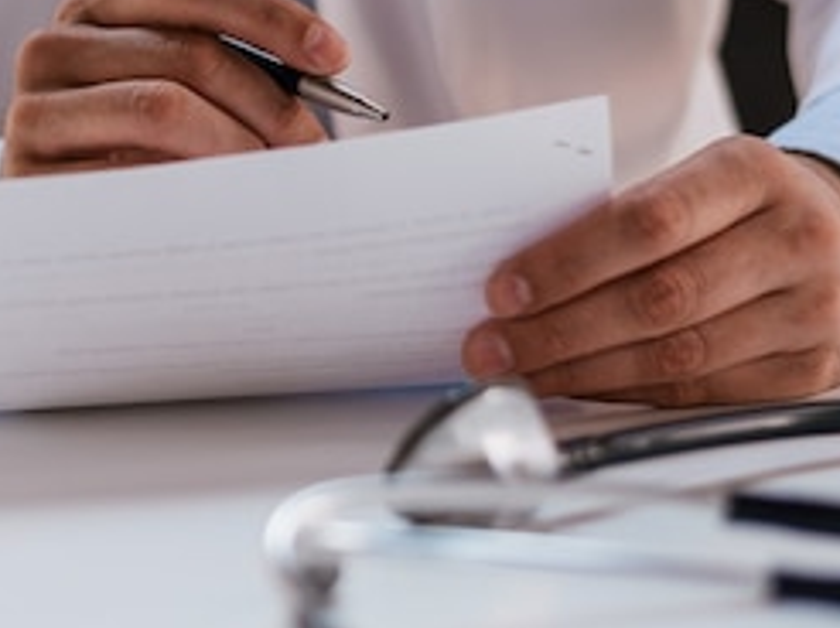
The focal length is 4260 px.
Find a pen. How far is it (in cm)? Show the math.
Position in the image: (305, 83)
Endpoints: (220, 39), (387, 117)
Apparent size = sqrt((387 - 220)^2 + (117 - 39)^2) = 184 px
Actual size: about 5.9 cm
Depth = focal length * actual size / apparent size = 4260 * 5.9 / 184 = 136.6 cm
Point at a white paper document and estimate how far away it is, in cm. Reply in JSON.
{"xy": [233, 264], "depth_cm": 128.0}
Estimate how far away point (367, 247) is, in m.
1.273
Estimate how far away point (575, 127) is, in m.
1.257
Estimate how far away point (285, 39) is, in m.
1.347
